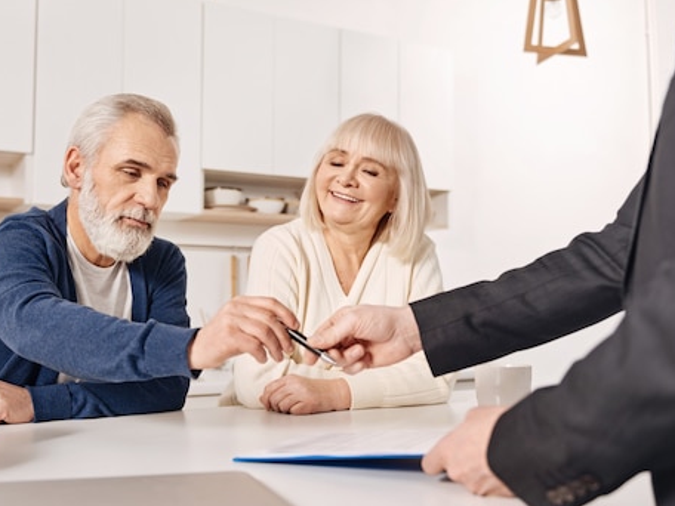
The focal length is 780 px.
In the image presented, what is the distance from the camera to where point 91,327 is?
119cm

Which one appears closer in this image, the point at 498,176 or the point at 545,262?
the point at 545,262

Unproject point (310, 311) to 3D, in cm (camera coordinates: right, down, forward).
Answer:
(-7, 15, 200)

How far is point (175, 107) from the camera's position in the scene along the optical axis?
125 inches

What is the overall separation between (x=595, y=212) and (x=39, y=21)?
3.03 meters

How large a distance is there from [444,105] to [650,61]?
4.67ft

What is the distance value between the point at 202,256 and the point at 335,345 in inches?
94.5

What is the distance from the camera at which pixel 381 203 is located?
216cm

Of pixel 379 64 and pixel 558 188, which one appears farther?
pixel 558 188

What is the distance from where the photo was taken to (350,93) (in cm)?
360

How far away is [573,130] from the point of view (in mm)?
4425

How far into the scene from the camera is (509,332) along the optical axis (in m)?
1.02

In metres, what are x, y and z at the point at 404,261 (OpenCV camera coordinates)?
(0.18, 0.02, 2.10)

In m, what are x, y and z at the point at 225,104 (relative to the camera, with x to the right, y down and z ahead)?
(-0.47, -0.63, 3.29)

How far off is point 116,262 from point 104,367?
0.61m

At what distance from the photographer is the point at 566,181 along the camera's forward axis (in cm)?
439

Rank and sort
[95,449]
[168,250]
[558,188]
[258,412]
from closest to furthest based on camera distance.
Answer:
1. [95,449]
2. [258,412]
3. [168,250]
4. [558,188]

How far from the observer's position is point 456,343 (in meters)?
1.04

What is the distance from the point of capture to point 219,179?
3.49 m

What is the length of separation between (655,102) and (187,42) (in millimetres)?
2733

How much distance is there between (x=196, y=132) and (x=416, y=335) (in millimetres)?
2228

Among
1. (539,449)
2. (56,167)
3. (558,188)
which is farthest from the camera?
(558,188)

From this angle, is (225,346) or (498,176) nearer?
(225,346)
